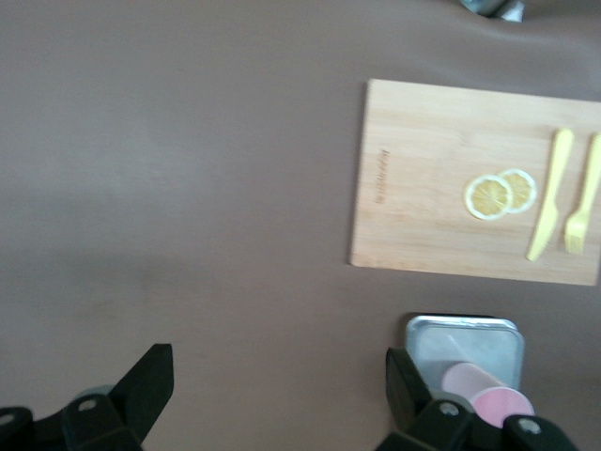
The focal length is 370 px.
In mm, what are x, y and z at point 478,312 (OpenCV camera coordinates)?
(241, 114, 499)

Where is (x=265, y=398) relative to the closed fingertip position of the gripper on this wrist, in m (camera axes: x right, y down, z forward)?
(-0.043, 0.175, 0.345)

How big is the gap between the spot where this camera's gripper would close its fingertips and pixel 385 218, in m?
0.343

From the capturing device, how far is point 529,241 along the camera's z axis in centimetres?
47.5

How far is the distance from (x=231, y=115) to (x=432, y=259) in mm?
325

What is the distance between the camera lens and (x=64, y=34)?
0.463 metres

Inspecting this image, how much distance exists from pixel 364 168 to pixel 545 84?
25.9 centimetres

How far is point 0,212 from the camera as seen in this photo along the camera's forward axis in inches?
19.03

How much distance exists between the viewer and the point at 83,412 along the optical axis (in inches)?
4.09

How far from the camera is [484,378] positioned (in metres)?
0.413

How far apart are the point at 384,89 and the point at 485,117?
0.446ft

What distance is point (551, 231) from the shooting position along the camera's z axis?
0.473 metres

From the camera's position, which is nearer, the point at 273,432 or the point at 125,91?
the point at 125,91

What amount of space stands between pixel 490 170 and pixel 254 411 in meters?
0.458

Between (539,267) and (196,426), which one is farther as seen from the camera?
(196,426)

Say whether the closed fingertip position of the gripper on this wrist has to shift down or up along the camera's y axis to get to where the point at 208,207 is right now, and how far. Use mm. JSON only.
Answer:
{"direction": "up", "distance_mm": 92}

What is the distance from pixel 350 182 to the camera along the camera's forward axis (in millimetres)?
482

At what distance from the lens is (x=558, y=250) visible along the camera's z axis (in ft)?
1.561

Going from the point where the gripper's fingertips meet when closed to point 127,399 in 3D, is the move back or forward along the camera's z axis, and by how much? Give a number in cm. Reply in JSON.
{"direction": "back", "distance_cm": 4.9}

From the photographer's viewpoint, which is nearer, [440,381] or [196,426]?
[440,381]

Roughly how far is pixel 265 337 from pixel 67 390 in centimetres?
29.0

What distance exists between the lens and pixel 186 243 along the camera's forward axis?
48.9cm

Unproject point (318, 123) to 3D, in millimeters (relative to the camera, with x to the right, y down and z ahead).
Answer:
(20, -138, 475)

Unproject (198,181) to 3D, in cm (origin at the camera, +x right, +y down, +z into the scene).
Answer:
(-13.9, -6.3, 48.1)
